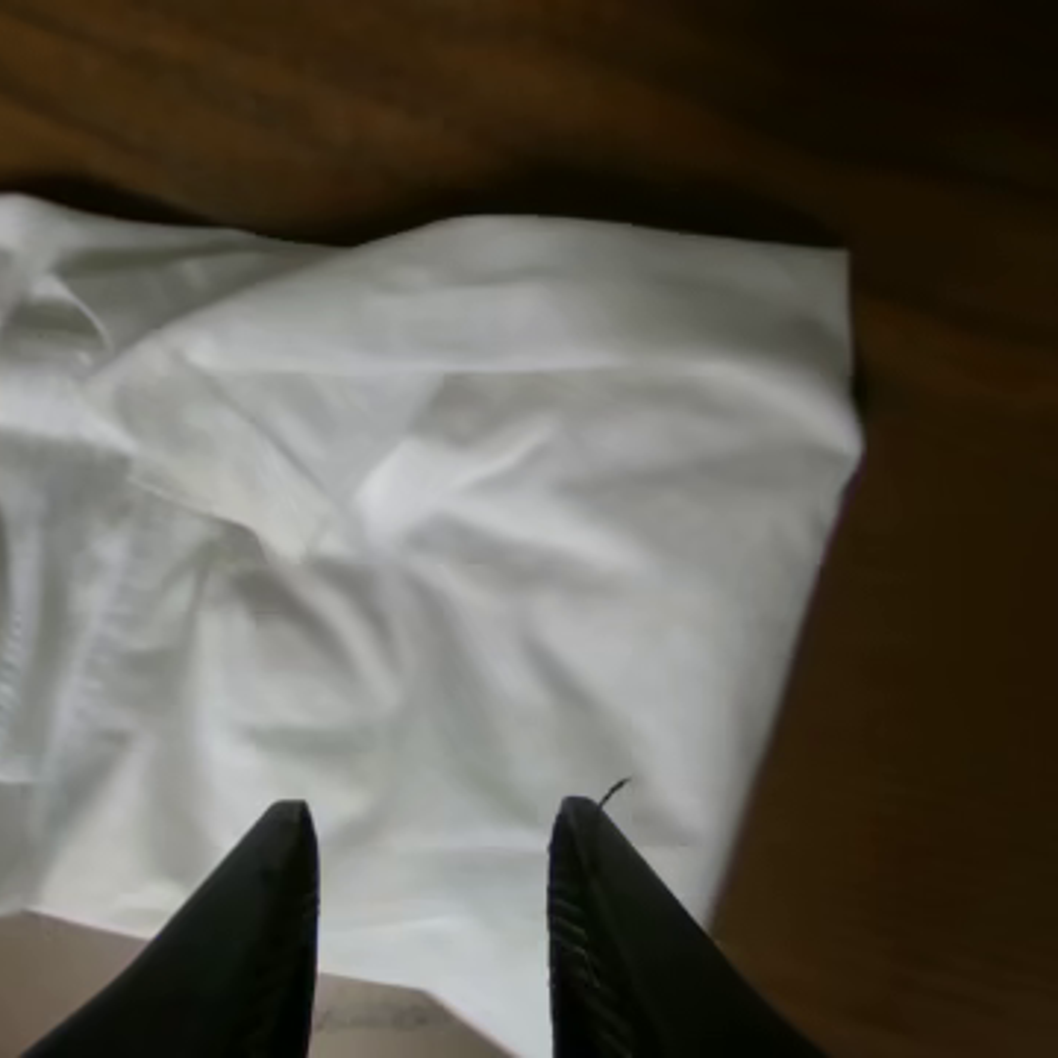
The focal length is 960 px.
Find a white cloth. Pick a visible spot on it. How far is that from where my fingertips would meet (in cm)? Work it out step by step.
Where the fingertips would meet: at (432, 875), depth ≈ 9.5 cm
White cloth: at (230, 515), depth ≈ 23.0 cm
Forward = object depth − fingertip depth = 23.0 − 9.5 = 13.5 cm
Right of the fingertips ≈ -4.9 cm
Down from the fingertips ≈ -3.7 cm
Distance = √(forward² + right² + down²) = √(13.5² + (-4.9)² + (-3.7)²) = 14.8 cm
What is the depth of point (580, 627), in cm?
23.3
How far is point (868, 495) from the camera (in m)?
0.226
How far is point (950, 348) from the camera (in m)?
0.218
